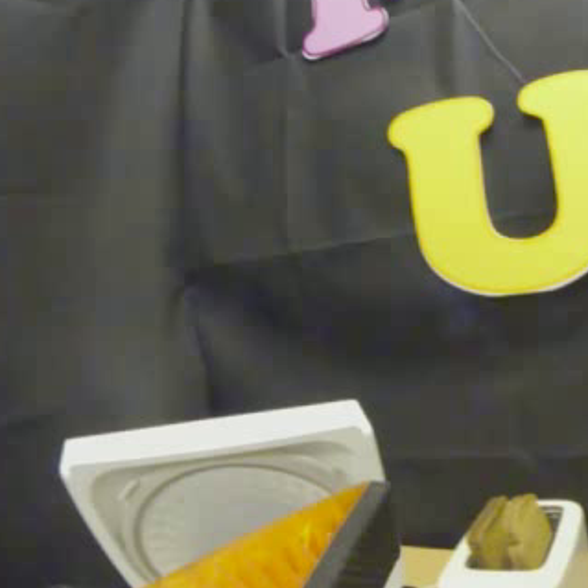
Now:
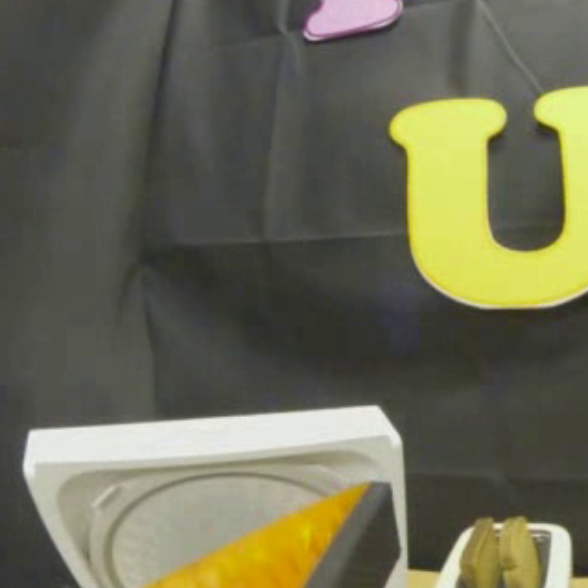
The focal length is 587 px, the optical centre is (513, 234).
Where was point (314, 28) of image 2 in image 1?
[311, 47]
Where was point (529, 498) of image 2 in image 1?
[553, 474]
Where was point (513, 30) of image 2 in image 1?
[491, 25]
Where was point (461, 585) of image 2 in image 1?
[471, 561]
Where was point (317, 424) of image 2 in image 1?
[303, 418]
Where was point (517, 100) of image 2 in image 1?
[501, 93]
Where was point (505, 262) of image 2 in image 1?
[508, 251]
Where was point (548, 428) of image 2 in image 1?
[567, 407]
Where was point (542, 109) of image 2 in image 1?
[526, 100]
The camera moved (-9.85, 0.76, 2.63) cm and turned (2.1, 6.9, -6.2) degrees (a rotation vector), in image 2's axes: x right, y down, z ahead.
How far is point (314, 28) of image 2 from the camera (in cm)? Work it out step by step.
Match in image 1: (311, 47)
Lens distortion: too large to triangulate
Estimated depth ≈ 92.1 cm
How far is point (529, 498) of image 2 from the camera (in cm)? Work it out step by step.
Match in image 1: (553, 474)
Lens distortion: too large to triangulate
Estimated depth ≈ 76.7 cm
